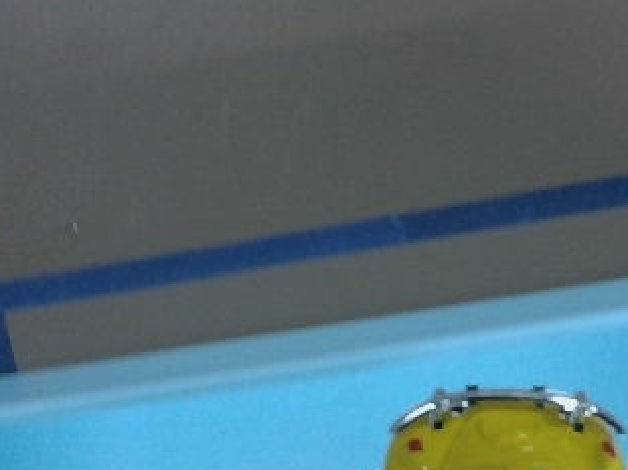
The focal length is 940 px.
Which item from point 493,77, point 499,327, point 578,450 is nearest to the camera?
point 578,450

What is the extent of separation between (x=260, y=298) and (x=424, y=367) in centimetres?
5.8

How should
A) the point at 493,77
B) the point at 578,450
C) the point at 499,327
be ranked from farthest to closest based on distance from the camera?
the point at 493,77
the point at 499,327
the point at 578,450

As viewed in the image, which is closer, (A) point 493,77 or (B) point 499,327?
(B) point 499,327

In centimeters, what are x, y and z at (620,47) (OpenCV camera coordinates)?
(9.7, -6.0, 29.6)

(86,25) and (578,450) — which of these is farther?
(86,25)

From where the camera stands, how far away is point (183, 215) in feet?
1.025

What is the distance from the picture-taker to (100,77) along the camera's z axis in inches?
12.30

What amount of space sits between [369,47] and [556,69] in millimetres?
59

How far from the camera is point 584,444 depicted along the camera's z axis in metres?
0.157

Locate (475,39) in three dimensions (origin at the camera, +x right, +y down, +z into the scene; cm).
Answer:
(5.1, -6.2, 30.0)

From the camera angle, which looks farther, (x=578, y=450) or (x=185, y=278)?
(x=185, y=278)

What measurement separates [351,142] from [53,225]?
0.099 metres

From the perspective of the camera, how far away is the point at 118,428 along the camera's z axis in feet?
1.025

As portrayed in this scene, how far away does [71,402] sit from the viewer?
229mm

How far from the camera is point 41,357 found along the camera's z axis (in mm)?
318

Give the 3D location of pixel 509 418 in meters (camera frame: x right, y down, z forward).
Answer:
(0.034, 0.032, 0.161)

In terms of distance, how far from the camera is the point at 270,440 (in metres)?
0.308

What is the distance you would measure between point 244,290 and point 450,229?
7.0cm

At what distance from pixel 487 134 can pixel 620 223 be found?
52mm

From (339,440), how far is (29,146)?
0.445 ft

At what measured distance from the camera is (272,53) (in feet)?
1.006

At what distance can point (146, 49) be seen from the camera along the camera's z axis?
0.311 m
